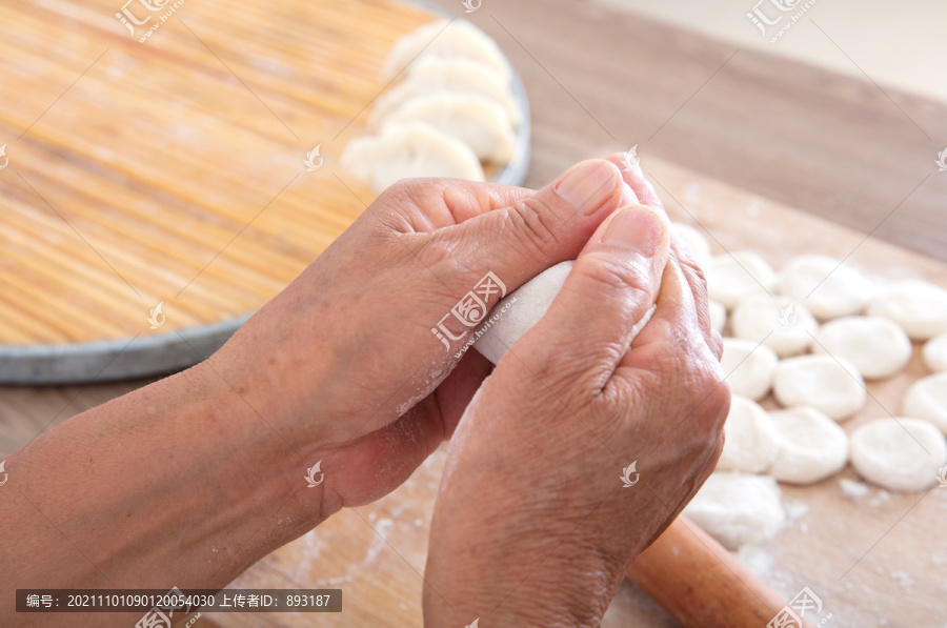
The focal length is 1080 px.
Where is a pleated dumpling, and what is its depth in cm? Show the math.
Position in the image: (448, 82)
Endpoints: (375, 101), (508, 83)
Apparent size = √((508 − 375)² + (101 − 83)²) = 134 px
Actual size ≈ 7.5 cm
Distance from the camera = focal length × actual size ÷ apparent size = 1080 × 7.5 ÷ 134 = 60.4 cm
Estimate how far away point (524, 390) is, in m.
0.317
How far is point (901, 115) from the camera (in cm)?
64.3
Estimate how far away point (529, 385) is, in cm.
31.6
